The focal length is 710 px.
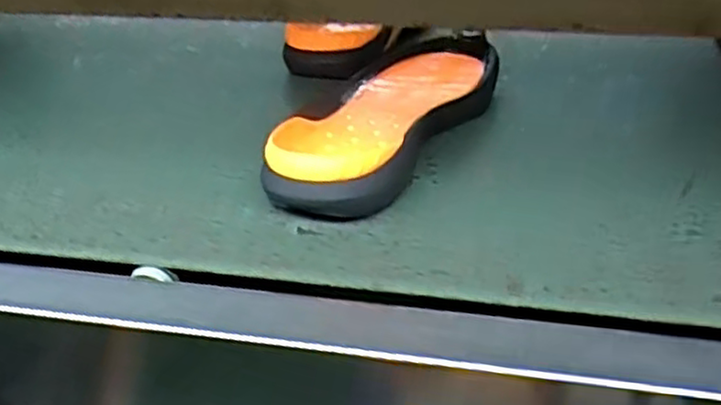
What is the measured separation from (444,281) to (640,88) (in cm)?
31.7

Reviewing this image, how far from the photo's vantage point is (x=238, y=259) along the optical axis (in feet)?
1.502

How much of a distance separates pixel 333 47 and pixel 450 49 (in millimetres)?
114

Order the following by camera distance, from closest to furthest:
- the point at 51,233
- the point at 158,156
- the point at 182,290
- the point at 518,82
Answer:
1. the point at 182,290
2. the point at 51,233
3. the point at 158,156
4. the point at 518,82

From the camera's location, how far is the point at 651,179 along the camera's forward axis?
529 millimetres

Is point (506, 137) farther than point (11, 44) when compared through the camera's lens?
No

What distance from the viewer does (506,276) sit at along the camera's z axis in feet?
1.426

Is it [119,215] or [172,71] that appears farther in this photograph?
[172,71]

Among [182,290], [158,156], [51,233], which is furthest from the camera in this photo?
[158,156]

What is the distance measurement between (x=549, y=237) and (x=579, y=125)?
0.167 m

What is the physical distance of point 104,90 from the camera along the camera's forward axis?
0.695 m

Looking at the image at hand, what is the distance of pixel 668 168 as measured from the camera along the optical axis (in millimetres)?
543

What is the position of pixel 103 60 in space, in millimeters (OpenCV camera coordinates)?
(-274, -151, 759)

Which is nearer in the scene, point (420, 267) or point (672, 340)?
point (672, 340)

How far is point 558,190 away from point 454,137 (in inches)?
4.04

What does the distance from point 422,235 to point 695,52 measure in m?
0.376

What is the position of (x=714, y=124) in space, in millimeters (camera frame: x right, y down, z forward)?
(292, -65, 589)

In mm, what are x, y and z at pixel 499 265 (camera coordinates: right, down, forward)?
(86, 39, 444)

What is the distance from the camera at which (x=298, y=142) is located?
1.703ft

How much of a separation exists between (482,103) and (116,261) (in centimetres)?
32.5

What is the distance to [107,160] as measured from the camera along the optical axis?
0.581 metres

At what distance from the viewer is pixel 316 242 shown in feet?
1.543

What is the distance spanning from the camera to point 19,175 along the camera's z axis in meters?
0.561
